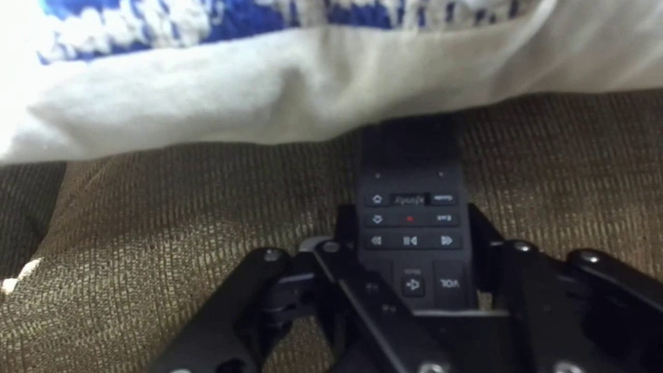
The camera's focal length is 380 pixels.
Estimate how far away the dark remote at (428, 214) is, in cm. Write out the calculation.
Real size ≈ 4.1 cm
Edge pixels: (359, 219), (467, 212)
Size in the image = √((467 - 359)² + (219 - 212)²) = 108 px
Distance from the camera = focal length × real size / size in the image = 380 × 4.1 / 108 = 14.4 cm
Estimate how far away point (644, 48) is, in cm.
10.5
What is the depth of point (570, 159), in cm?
18.5
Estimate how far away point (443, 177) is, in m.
0.150
